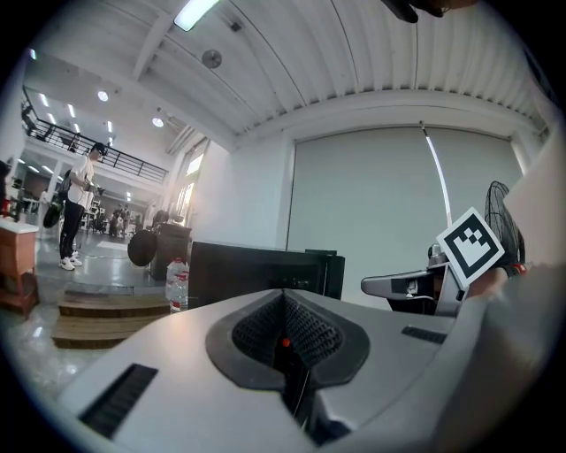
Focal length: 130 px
Based on this photo, what's the distance between pixel 233,232 and pixel 286,149 in meters? Answer in JSON.
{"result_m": 1.39}

Based on this photo, what's the distance between pixel 161,260 and pixel 251,188 in meters? Answer in JSON.
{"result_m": 1.78}

Based on this photo, what's the distance between pixel 263,285 and pixel 244,188 in meters? Answer in JSON.
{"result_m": 1.86}

does pixel 263,285 sit closer to the lens than pixel 286,149 does
Answer in JSON.
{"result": true}

How far away does pixel 244,188 sit from the point where this was shot in meters? Answer in JSON.
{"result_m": 1.94}

